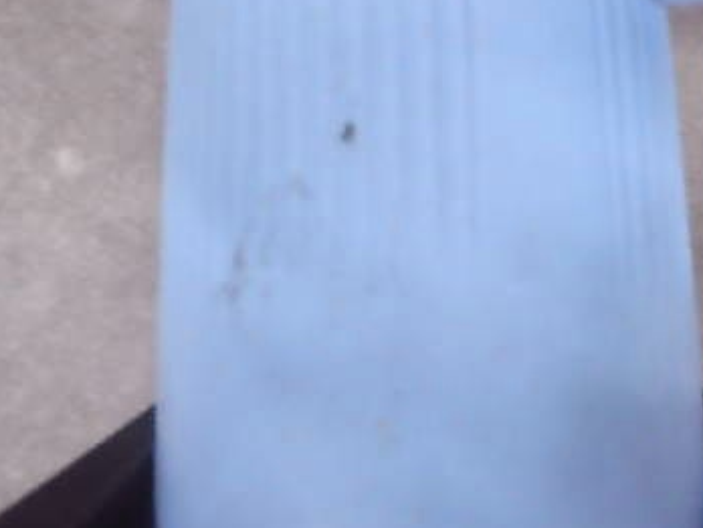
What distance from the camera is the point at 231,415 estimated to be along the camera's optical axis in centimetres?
8.2

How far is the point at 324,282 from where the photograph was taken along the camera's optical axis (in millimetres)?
78

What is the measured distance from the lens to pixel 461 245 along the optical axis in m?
0.076

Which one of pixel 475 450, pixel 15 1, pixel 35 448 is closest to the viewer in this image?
pixel 475 450

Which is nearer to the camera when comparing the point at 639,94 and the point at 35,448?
the point at 639,94

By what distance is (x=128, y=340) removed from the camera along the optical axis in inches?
10.93

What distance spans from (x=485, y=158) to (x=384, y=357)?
0.019 metres

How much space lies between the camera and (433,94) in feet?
0.256

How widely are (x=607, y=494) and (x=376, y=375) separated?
22 mm

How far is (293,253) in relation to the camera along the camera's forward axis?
0.260ft

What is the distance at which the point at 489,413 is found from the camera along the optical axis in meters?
0.074

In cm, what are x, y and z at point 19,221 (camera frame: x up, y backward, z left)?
(1.3, -28.7, 10.0)

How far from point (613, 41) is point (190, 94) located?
4.2cm

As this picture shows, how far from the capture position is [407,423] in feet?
0.244

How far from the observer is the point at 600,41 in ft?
0.276

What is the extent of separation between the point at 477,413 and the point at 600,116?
30mm

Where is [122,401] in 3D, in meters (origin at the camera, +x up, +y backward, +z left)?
(-0.039, -0.273, 0.065)

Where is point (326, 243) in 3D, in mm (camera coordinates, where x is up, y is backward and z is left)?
(2, -78, 2)

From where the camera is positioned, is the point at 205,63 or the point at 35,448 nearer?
the point at 205,63

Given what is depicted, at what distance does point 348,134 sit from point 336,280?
0.042 feet

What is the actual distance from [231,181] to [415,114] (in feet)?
0.061

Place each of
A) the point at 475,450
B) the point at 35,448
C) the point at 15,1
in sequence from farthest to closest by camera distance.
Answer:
the point at 15,1
the point at 35,448
the point at 475,450
